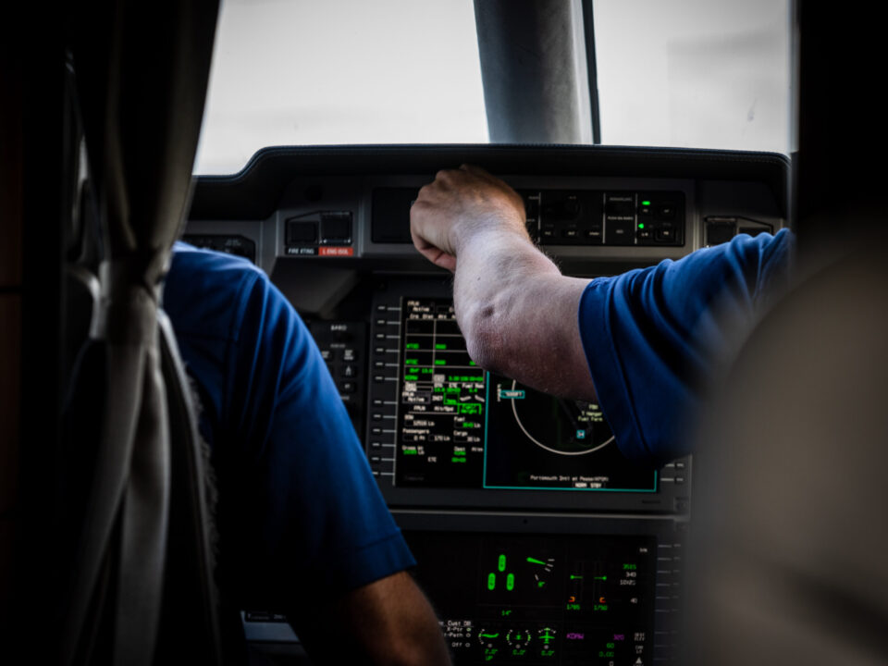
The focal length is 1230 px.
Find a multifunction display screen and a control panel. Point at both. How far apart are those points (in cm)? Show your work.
Multifunction display screen: pixel (492, 422), depth ≈ 148.6 cm
Control panel: pixel (562, 215), depth ≈ 142.3 cm
Difference in the image plane ≈ 25.6 cm
Depth difference = 148.6 − 142.3 = 6.3 cm
Total distance = √(difference in the image plane² + depth difference²) = √(25.6² + 6.3²) = 26.4 cm
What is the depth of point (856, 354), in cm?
61.2
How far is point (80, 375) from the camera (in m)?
0.865
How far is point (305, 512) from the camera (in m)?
1.009
